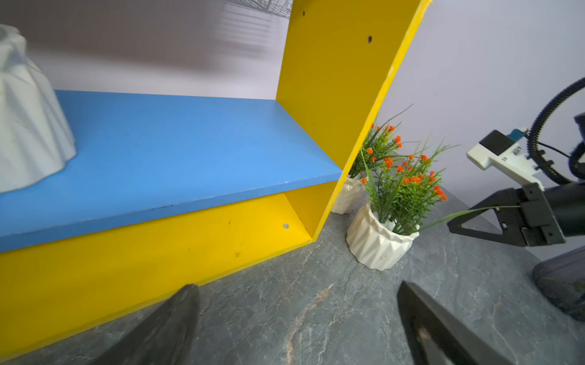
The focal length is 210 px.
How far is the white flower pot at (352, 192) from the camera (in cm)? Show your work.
Real size ~ 7.7 cm
Edge pixels: (341, 214), (358, 179)
Apparent size = sqrt((358 - 341)**2 + (214 - 179)**2) = 39 px
Distance = focal length * real size / apparent size = 210 * 7.7 / 39 = 41.5 cm
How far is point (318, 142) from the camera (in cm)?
28.9
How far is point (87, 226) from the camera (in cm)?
13.5
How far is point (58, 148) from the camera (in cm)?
15.2
